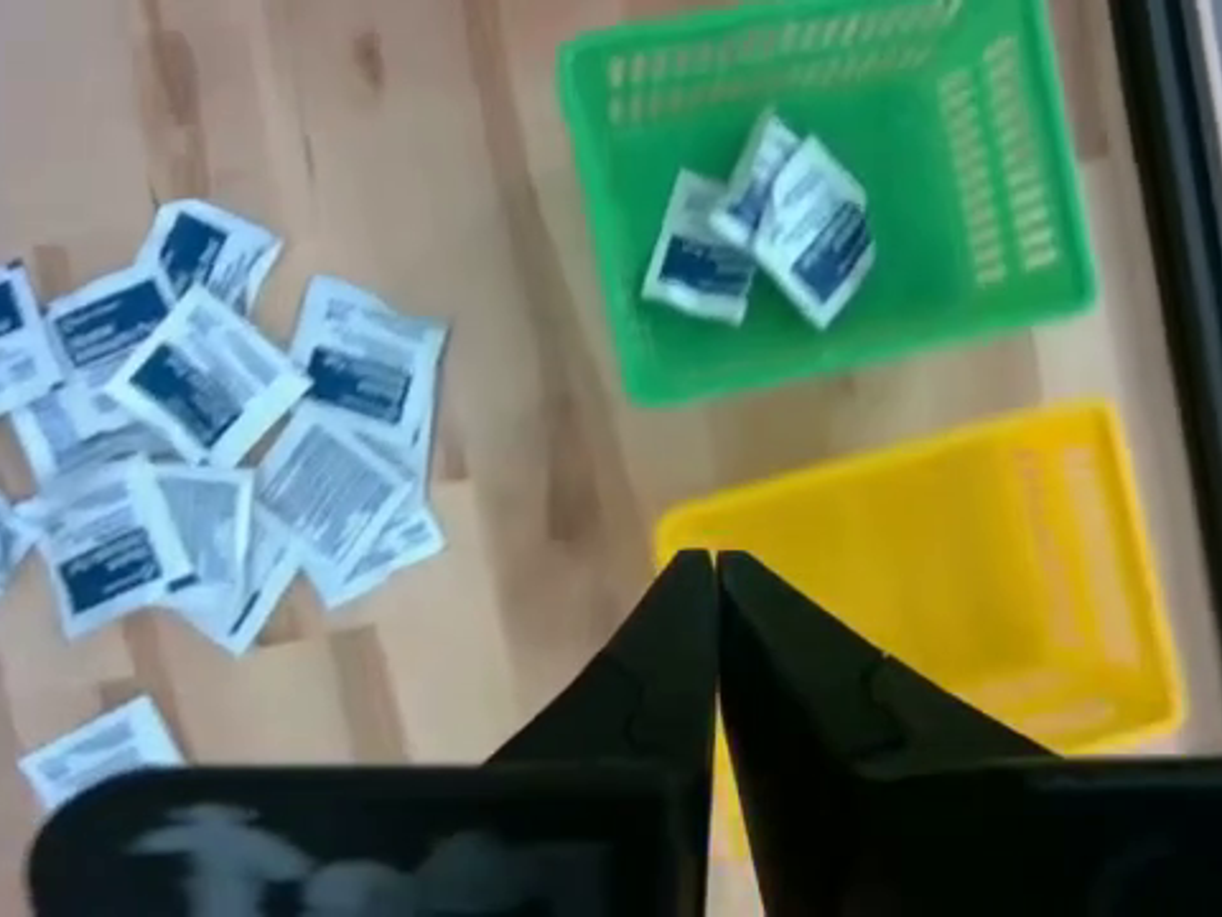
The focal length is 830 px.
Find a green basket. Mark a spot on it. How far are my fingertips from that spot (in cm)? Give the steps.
Where the fingertips would meet: at (730, 595), depth ≈ 10.9 cm
Green basket: at (915, 80), depth ≈ 30.6 cm
Ahead = object depth − fingertip depth = 30.6 − 10.9 = 19.7 cm
Right of the fingertips ≈ 8.8 cm
Down from the fingertips ≈ -15.7 cm
Straight-line distance = √(ahead² + right² + down²) = √(19.7² + 8.8² + (-15.7)²) = 26.7 cm
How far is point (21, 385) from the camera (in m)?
0.284
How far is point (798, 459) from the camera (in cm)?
31.4
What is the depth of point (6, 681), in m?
0.291
